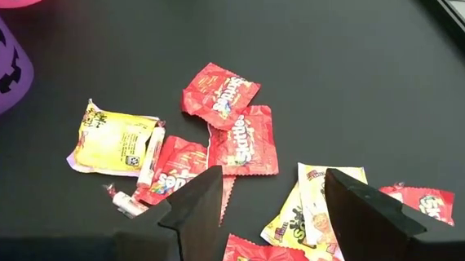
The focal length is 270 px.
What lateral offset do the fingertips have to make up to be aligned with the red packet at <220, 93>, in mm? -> left 48 mm
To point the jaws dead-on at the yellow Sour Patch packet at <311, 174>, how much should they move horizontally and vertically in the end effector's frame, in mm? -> right 47 mm, down 78 mm
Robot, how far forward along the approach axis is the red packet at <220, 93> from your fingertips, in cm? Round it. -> 20 cm
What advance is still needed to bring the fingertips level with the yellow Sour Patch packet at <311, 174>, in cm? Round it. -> 14 cm
